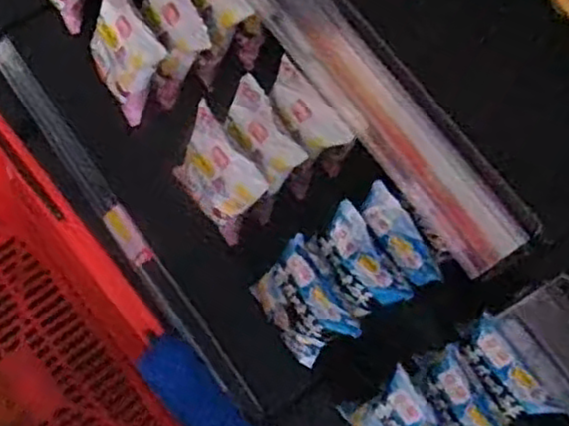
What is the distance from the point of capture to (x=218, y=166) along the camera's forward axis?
2.911ft

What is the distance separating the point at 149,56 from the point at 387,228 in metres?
0.37

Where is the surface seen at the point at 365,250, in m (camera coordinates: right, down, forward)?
(0.091, 0.046, 0.867)

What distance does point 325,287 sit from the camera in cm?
84.1

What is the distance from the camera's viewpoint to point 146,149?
1125 mm

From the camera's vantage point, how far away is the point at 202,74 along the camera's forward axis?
102.1 centimetres

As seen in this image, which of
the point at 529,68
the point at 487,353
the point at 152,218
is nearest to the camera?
the point at 529,68

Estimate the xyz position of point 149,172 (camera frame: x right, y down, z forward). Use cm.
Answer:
(-21.9, -6.4, 113.9)

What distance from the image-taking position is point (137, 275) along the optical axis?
0.98 meters

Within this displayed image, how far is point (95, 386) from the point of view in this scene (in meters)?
0.85

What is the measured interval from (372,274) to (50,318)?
0.40 m

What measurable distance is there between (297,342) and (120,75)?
1.370 feet

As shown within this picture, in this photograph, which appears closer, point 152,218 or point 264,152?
point 264,152

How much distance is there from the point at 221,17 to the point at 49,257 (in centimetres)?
38.5

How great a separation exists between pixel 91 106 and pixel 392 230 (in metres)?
0.51

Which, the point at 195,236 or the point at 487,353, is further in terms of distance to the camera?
the point at 195,236

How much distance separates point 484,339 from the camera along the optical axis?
33.95 inches

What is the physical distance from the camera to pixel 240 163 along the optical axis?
0.87 metres

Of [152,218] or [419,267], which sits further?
[152,218]

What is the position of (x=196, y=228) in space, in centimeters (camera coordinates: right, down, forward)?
(-14.8, 2.6, 117.2)

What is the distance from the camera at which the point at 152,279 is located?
1.00 meters

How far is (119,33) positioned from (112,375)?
0.44 meters

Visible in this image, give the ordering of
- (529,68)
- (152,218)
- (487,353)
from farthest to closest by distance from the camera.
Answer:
(152,218) > (487,353) > (529,68)
